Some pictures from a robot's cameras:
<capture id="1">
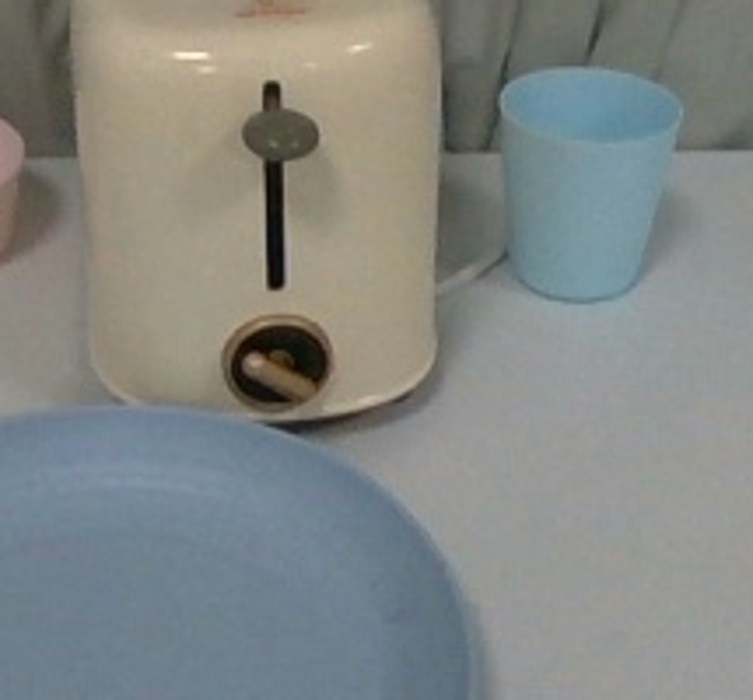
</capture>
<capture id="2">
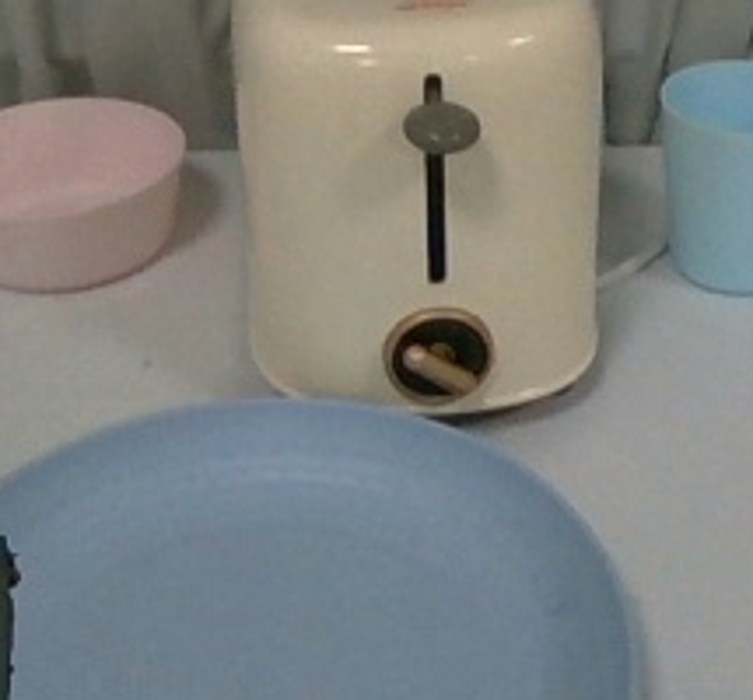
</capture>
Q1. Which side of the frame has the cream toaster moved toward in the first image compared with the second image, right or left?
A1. left

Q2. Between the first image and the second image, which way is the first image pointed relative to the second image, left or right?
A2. right

